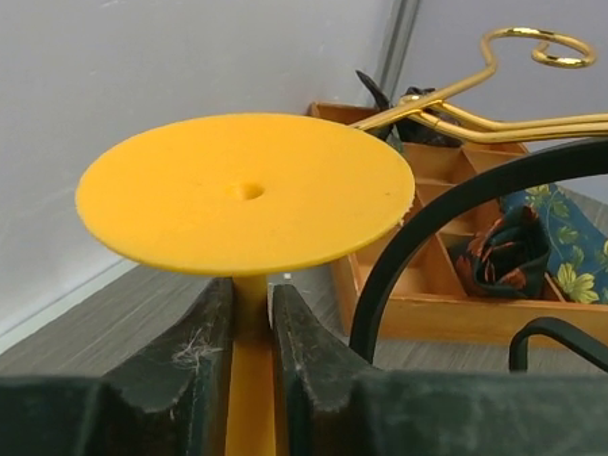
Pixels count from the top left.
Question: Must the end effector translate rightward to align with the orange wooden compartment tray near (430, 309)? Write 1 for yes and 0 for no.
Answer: 1

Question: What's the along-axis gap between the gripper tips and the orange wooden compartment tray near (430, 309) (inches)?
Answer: 5.3

